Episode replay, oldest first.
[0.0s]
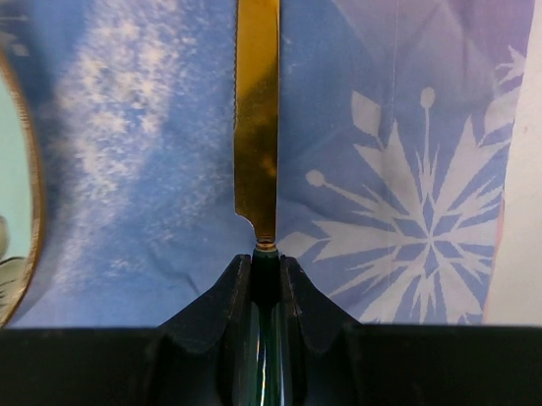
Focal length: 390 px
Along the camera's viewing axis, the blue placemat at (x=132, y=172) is 14.5 centimeters out.
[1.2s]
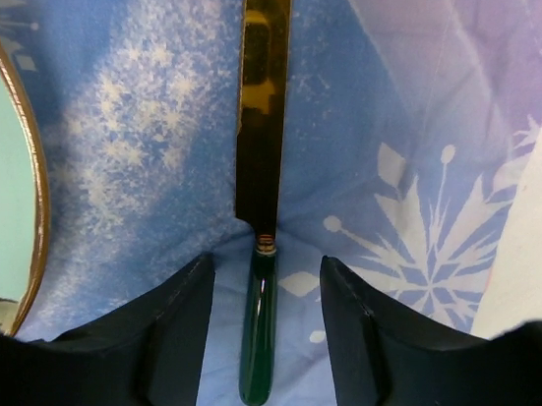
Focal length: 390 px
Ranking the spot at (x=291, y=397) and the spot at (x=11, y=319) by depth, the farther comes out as the spot at (x=291, y=397).
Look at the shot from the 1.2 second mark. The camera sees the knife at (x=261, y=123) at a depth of 12.9 centimeters.
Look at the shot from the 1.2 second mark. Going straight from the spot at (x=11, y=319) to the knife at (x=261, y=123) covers 10.3 centimeters.
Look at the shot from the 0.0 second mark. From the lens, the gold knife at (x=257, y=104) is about 13.5 centimeters away.
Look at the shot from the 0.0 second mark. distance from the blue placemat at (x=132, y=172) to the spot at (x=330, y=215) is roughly 7.9 centimeters
